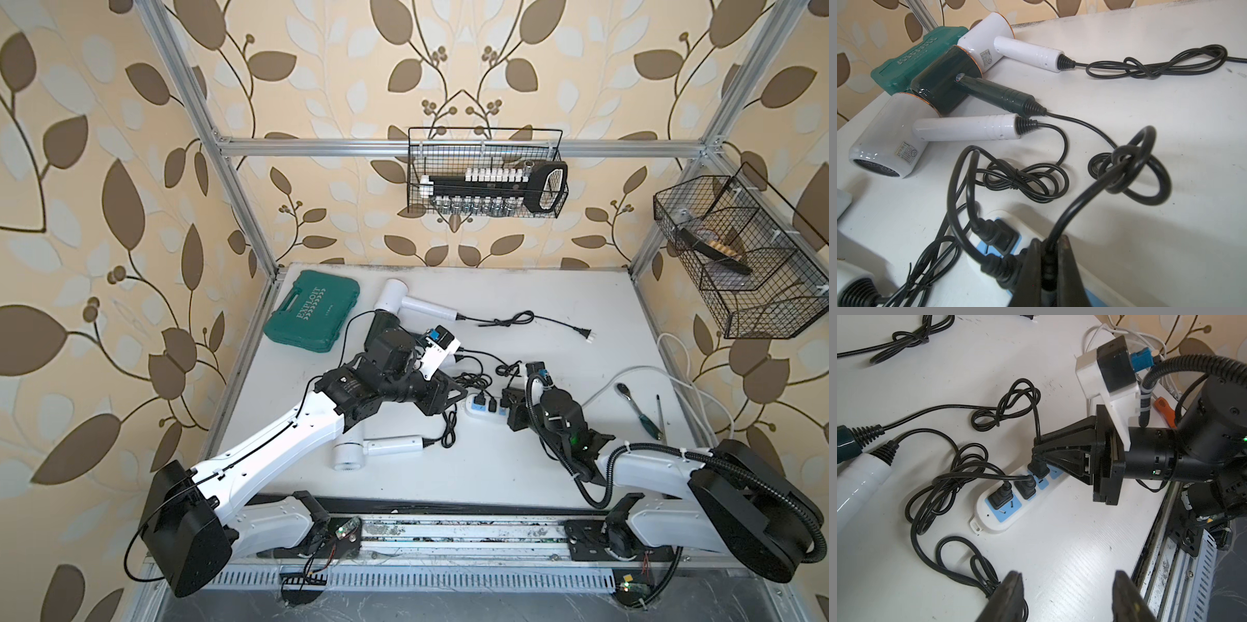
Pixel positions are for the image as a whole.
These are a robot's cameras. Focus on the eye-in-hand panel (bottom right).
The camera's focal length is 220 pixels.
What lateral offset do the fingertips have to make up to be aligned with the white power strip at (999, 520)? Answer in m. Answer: left: 0.083 m
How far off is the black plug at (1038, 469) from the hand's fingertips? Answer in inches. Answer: about 8.0 in
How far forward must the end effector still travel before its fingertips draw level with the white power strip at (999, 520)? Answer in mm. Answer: about 146 mm
